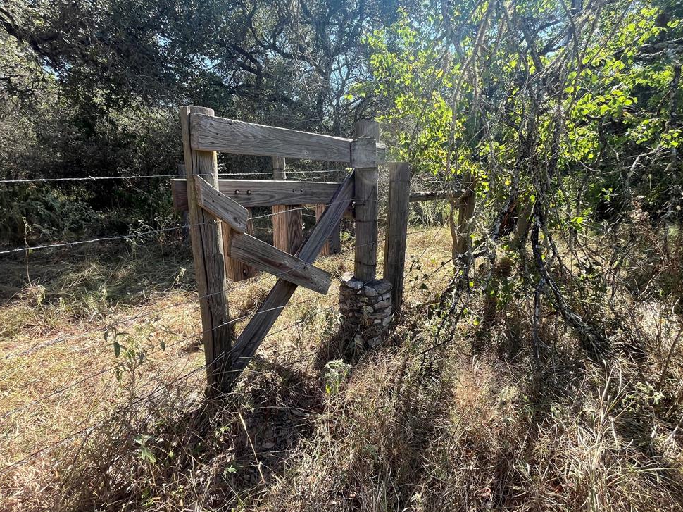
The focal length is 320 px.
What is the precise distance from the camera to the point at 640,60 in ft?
11.8

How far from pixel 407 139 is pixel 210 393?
328cm

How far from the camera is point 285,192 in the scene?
2.26 metres

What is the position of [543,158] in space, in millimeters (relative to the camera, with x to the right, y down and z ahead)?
(1521, -737, 2368)

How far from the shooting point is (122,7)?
5.47 meters

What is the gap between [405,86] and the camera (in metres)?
4.08

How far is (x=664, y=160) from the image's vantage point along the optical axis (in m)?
3.64

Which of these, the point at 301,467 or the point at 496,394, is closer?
the point at 301,467

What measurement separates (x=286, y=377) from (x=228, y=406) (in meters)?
0.47

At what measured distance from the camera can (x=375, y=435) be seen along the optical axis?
6.09 ft

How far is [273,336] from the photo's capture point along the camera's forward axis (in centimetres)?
302

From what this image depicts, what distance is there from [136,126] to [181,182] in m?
6.51

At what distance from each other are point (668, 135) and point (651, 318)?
1.72 metres

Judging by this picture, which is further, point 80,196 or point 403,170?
point 80,196

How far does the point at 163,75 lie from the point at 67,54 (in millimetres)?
1479

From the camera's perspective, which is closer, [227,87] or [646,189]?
[646,189]

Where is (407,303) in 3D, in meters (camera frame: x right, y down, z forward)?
(0.72, 0.52, 3.43)

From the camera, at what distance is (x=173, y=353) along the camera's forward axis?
2833 mm

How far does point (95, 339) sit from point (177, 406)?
169 centimetres

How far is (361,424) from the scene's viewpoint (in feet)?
6.31

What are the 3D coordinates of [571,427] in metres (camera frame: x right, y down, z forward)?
(1.33, 1.00, 1.81)

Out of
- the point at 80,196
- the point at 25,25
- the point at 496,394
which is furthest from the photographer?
the point at 80,196

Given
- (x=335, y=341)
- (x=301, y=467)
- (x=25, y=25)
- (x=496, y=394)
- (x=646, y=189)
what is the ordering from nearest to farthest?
(x=301, y=467), (x=496, y=394), (x=335, y=341), (x=646, y=189), (x=25, y=25)
